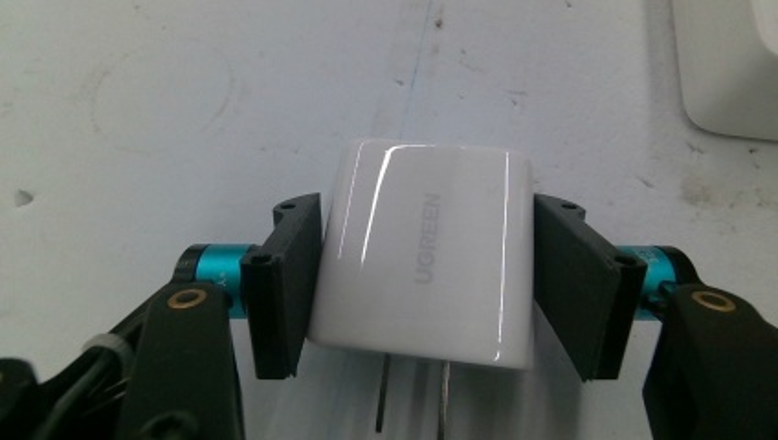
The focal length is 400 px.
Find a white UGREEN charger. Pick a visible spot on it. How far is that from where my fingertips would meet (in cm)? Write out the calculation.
Where the fingertips would meet: pixel (423, 246), depth ≈ 11.4 cm
White UGREEN charger: pixel (424, 286), depth ≈ 7.4 cm
Forward = object depth - fingertip depth = 7.4 - 11.4 = -4.0 cm
Right of the fingertips ≈ -0.3 cm
Down from the fingertips ≈ 0.5 cm
Straight-line distance = sqrt(forward^2 + right^2 + down^2) = sqrt((-4.0)^2 + (-0.3)^2 + 0.5^2) = 4.0 cm
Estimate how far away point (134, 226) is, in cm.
12.1
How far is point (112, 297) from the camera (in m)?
0.11
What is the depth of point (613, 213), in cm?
11.5
